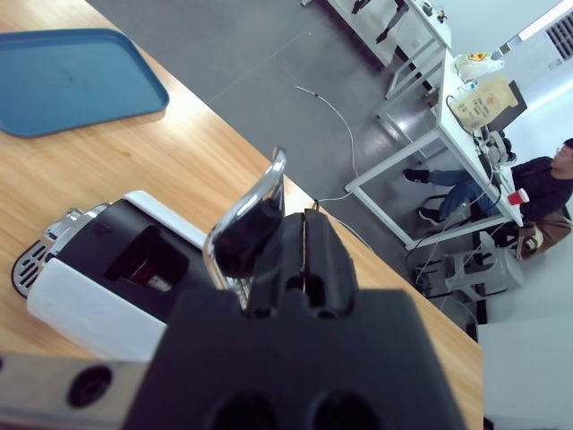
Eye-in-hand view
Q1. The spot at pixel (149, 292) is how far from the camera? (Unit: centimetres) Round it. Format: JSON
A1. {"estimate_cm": 16}

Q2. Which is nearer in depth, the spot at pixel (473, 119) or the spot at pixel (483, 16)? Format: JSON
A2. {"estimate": "spot at pixel (473, 119)"}

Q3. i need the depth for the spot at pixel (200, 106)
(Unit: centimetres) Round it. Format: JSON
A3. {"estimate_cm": 50}

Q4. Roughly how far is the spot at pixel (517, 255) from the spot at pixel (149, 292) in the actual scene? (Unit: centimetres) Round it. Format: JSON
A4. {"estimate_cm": 272}

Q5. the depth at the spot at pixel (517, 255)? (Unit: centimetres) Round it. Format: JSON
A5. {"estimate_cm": 211}

